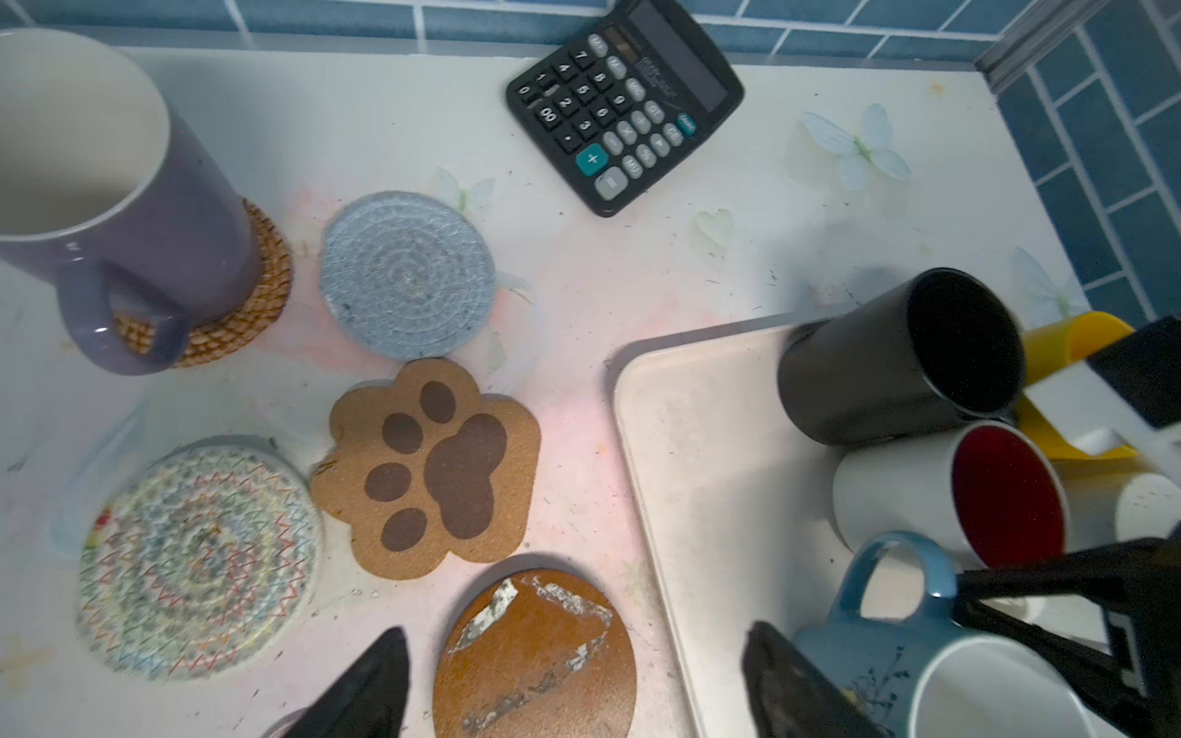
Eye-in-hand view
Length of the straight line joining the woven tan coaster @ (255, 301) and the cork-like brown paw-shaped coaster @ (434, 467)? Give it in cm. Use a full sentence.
Taking depth into account, the woven tan coaster @ (255, 301) and the cork-like brown paw-shaped coaster @ (434, 467) are 13.7 cm apart.
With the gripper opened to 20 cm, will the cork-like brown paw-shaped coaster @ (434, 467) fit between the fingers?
Yes.
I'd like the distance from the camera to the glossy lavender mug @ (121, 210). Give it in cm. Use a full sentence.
The z-distance from the camera to the glossy lavender mug @ (121, 210) is 15.4 cm.
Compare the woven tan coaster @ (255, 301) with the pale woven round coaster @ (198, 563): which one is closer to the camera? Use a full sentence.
Of the woven tan coaster @ (255, 301) and the pale woven round coaster @ (198, 563), the shallower in depth is the pale woven round coaster.
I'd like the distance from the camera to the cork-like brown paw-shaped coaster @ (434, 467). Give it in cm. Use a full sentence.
In this image, the depth of the cork-like brown paw-shaped coaster @ (434, 467) is roughly 24.1 cm.
